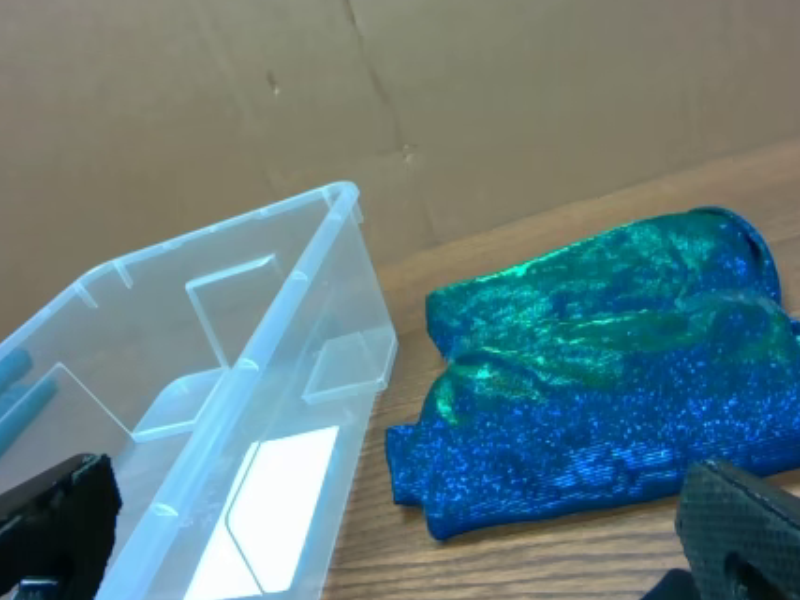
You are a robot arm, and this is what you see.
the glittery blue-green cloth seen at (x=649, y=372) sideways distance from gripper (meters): right: 0.13
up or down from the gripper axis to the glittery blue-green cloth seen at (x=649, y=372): down
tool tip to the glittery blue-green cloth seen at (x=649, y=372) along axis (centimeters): 20
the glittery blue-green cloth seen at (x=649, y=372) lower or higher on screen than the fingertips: higher
